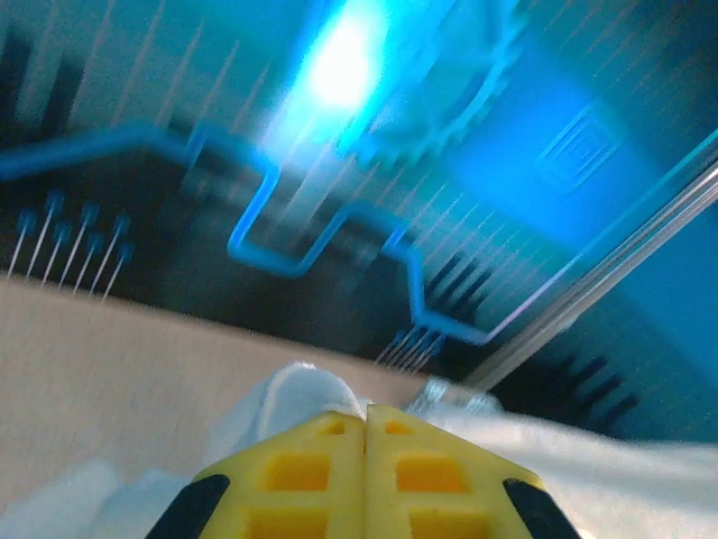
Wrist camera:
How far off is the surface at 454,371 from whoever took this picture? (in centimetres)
By my estimate, the surface at 454,371 is 98.1 cm from the camera.
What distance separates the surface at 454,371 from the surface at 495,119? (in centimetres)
From the surface at 454,371 to the surface at 495,119 it is 58.2 cm.
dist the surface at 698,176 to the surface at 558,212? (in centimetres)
The real-world distance between the surface at 698,176 and the surface at 558,212 is approximately 26.4 cm.
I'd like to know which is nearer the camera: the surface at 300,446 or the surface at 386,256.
The nearer to the camera, of the surface at 300,446 and the surface at 386,256, is the surface at 300,446.
